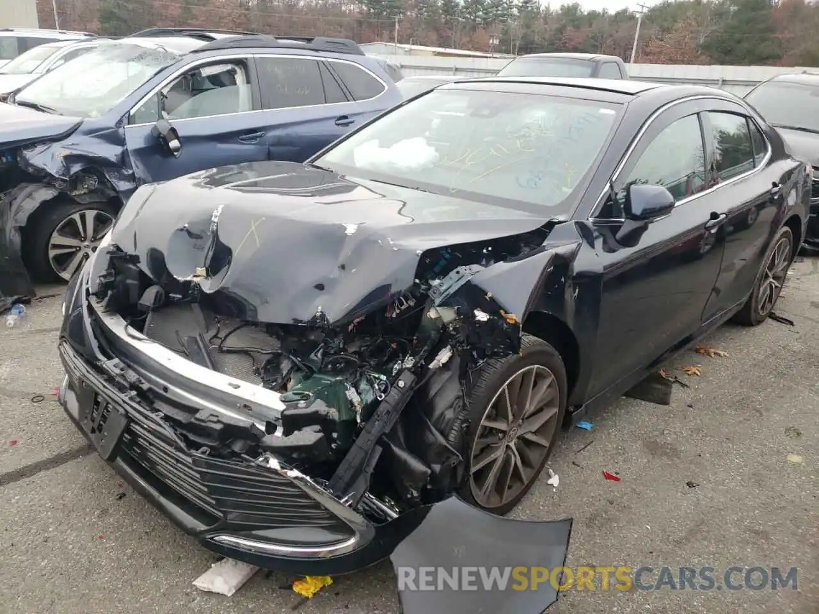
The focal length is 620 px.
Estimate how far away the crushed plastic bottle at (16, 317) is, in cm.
437.1
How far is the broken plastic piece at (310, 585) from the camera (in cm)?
226.2
